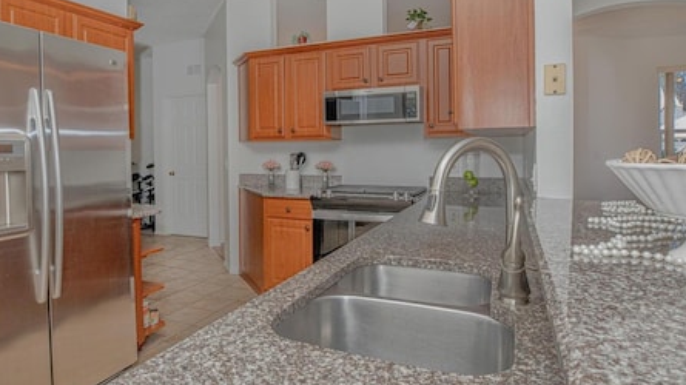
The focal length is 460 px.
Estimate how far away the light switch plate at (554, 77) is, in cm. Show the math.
Opposite edges: (554, 63), (554, 96)
True size ~ 13.6 cm
Size in pixels = 96 - 63 = 33 px
Depth = focal length * true size / size in pixels = 460 * 13.6 / 33 = 189.6 cm
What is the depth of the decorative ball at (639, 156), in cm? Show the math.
Opposite edges: (622, 157), (657, 157)
True size ~ 6.4 cm
Size in pixels = 657 - 622 = 35 px
Depth = focal length * true size / size in pixels = 460 * 6.4 / 35 = 84.1 cm
